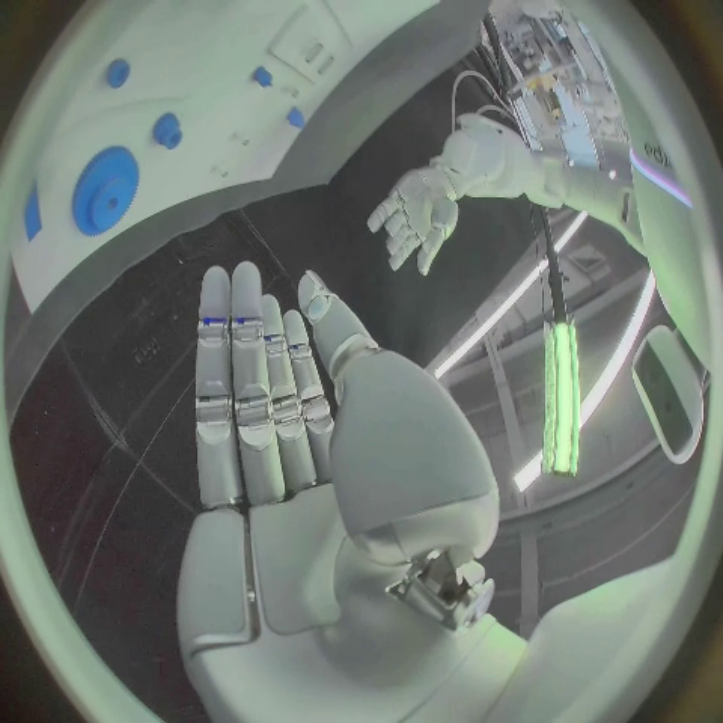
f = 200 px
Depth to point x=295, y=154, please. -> About 31.7 cm.
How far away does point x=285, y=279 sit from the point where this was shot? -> About 85.5 cm.
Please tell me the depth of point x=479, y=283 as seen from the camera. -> About 114.7 cm.
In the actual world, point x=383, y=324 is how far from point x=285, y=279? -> About 58.1 cm.
